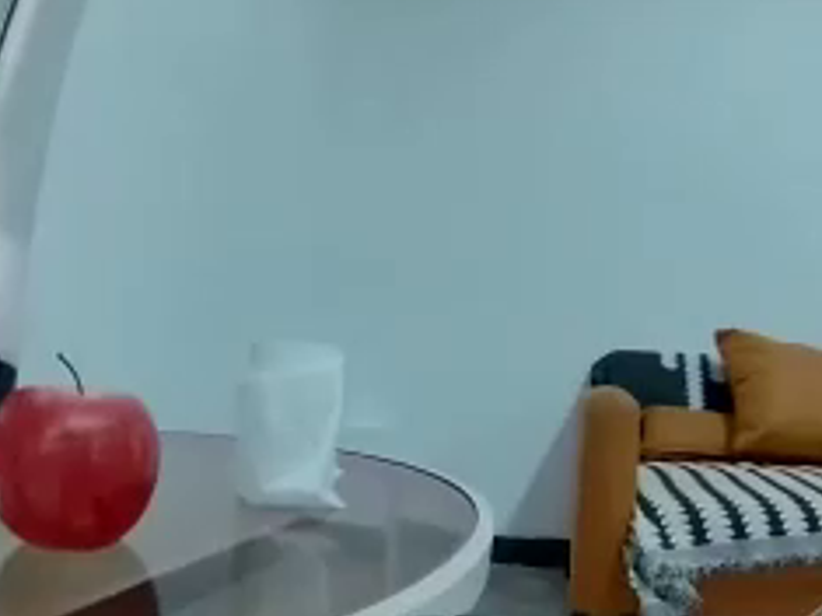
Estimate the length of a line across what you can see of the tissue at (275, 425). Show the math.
Real span ≈ 6.7 cm
Endpoints: (236, 425), (341, 425)
Span in pixels = 341 − 236 = 105 px
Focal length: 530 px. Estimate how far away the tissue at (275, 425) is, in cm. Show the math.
Depth = focal length × real span ÷ span in pixels = 530 × 6.7 ÷ 105 = 33.8 cm
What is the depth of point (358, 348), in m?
1.70
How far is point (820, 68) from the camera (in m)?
1.44
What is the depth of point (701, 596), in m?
0.82
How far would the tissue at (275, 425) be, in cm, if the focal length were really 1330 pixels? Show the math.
Depth = focal length × real span ÷ span in pixels = 1330 × 6.7 ÷ 105 = 84.9 cm
